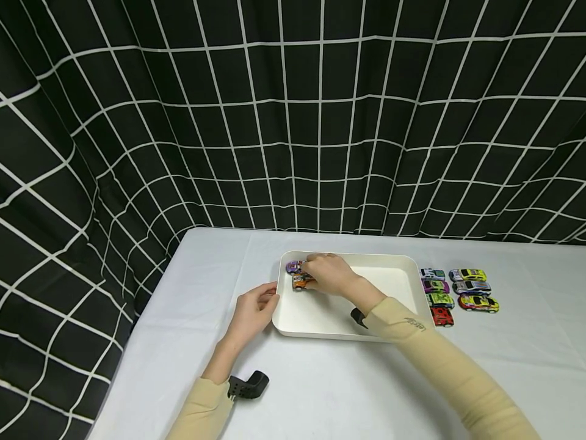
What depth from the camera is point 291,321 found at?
20.25 inches

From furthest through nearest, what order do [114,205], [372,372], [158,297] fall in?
1. [158,297]
2. [114,205]
3. [372,372]

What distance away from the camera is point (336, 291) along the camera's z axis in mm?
464

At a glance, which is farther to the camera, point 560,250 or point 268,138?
point 560,250

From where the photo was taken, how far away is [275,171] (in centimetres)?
56.6

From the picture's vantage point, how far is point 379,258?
0.613 m

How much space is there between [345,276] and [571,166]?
467 mm

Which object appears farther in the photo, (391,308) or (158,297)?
(158,297)

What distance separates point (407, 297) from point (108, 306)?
1.679 ft

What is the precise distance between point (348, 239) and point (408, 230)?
0.446 feet

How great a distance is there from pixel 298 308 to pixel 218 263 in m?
0.210

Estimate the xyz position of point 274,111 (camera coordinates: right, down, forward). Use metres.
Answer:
(-0.029, -0.195, 0.471)

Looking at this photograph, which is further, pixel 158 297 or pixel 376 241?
pixel 376 241

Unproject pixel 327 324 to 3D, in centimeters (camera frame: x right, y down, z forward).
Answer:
(6.2, 20.2, 50.9)

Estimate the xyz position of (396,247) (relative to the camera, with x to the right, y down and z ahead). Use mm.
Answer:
(230, 66, 639)

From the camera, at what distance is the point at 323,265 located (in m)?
0.483

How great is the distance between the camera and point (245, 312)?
1.490 ft

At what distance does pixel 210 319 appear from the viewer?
1.747 ft

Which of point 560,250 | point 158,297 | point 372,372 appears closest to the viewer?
point 372,372

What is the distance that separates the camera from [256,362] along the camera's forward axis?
1.561 feet

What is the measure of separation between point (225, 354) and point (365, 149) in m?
0.436

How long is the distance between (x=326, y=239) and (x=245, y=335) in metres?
0.315

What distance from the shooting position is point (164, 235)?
66.7 centimetres
